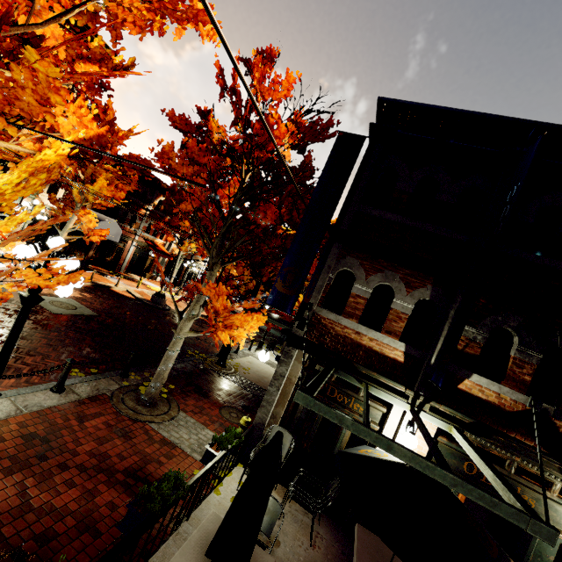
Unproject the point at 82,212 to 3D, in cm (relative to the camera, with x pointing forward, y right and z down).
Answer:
(1750, -1233, -429)

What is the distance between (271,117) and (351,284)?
460 cm

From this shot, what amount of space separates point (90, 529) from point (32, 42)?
7277mm

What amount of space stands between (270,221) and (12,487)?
6668 mm

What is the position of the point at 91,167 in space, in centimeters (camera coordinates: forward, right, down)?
(1562, -1052, -632)

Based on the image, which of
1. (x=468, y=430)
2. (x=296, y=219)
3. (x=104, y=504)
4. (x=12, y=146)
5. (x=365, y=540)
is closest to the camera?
(x=12, y=146)

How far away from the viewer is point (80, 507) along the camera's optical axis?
4434mm

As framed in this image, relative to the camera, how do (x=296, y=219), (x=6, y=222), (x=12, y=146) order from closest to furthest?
(x=12, y=146), (x=6, y=222), (x=296, y=219)

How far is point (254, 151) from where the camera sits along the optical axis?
729cm

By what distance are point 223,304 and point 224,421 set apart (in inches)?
178

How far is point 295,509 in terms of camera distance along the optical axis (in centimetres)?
624

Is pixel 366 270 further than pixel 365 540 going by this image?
Yes

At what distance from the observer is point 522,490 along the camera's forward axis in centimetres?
559

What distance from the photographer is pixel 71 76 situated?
2824 mm

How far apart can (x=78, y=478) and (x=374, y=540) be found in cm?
540

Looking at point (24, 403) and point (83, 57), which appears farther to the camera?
point (24, 403)

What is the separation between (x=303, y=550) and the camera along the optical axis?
532 centimetres

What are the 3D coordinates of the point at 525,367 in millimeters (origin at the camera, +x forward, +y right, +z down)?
(5715, 4974, 1759)

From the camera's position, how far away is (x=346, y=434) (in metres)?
6.62

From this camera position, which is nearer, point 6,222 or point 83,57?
point 6,222

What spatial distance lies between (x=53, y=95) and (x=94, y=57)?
3056mm

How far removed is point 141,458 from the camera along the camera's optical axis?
5879mm

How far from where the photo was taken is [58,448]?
5.29 metres
